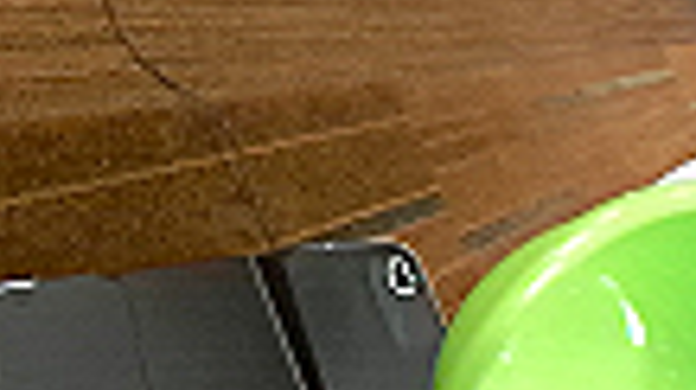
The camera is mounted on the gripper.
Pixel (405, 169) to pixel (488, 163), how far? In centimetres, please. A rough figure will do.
Around 34 centimetres
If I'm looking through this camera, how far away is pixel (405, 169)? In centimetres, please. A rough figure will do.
Around 133 centimetres
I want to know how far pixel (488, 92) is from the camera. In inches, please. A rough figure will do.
Around 66 inches
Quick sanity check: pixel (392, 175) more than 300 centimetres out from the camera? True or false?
False
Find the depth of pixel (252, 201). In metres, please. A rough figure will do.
Around 1.03 metres
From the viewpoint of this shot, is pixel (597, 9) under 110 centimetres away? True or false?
False
